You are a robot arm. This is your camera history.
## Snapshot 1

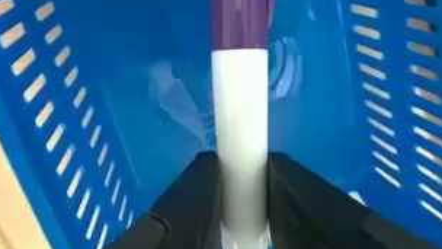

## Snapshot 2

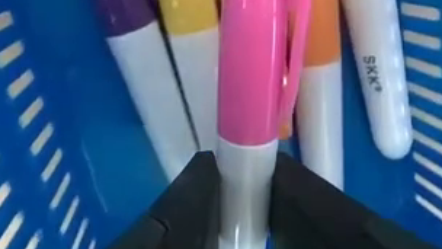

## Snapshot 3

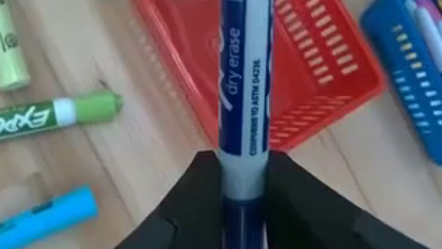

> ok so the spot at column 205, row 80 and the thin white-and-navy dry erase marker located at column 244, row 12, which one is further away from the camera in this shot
The spot at column 205, row 80
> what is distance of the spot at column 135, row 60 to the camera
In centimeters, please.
30.3 centimetres
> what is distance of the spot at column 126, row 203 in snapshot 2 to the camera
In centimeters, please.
13.4 centimetres
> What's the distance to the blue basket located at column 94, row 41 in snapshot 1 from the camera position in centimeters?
15.0 centimetres
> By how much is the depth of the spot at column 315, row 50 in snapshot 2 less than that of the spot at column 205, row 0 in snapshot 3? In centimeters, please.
20.8 centimetres
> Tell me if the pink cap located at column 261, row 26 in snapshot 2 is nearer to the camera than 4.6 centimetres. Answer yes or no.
No
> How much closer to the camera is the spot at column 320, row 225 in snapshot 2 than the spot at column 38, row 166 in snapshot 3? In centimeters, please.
20.4 centimetres
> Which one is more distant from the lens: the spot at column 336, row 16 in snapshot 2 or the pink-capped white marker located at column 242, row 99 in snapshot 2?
The spot at column 336, row 16 in snapshot 2
